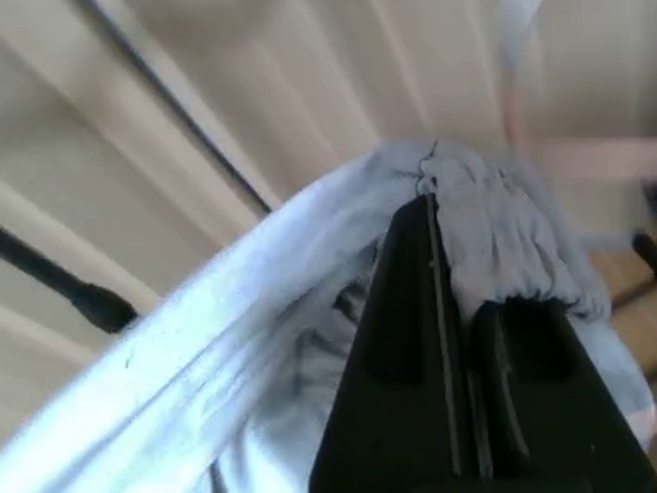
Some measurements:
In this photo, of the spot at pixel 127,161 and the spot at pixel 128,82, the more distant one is the spot at pixel 127,161.
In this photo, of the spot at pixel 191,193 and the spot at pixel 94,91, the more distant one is the spot at pixel 191,193.
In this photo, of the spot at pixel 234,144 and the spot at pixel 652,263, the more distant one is the spot at pixel 652,263.
